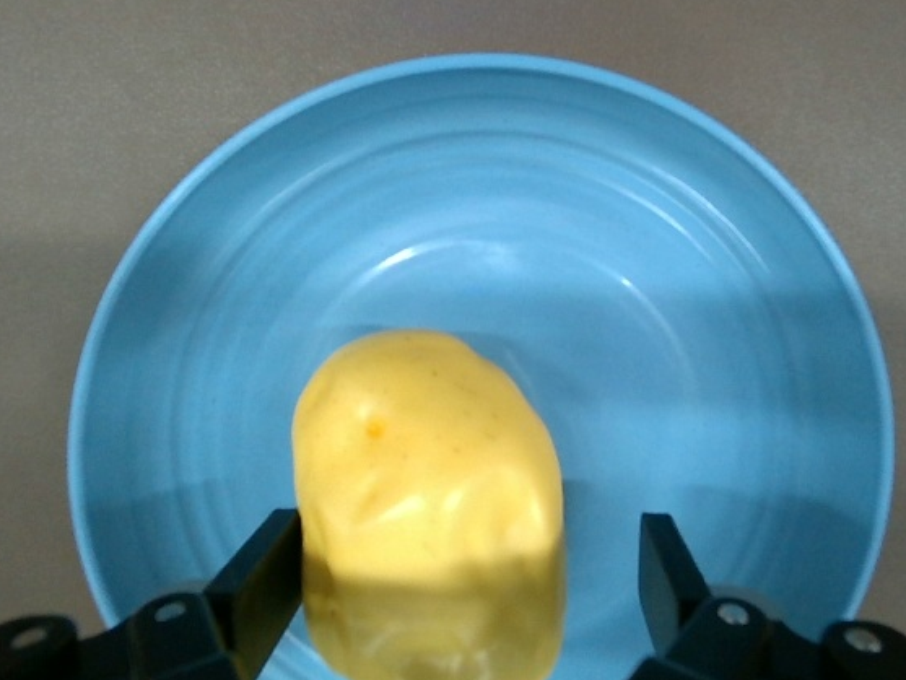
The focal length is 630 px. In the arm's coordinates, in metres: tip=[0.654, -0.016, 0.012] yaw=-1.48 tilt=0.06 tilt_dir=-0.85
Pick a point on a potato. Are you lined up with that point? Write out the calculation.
Potato: pixel (430, 496)
Where the gripper would land: (478, 532)
Error right in the image ≈ -0.009 m
Error up in the image ≈ 0.026 m
Image right, in the arm's axes = (cos(yaw), sin(yaw)) = (cos(-1.48), sin(-1.48)) = (0.091, -0.996)
Image up, in the arm's axes = (-sin(yaw), cos(yaw)) = (0.996, 0.091)
Move = error right × image right + error up × image up = -0.009 × (0.091, -0.996) + 0.026 × (0.996, 0.091) = (0.025, 0.011) m
Goal = tip + move = (0.654, -0.016) + (0.025, 0.011) = (0.679, -0.005) m
Distance to move = √(0.025² + 0.011²) = 0.027 m
Lined up (within 0.02 m)? 0.027 ≥ 0.02, so no
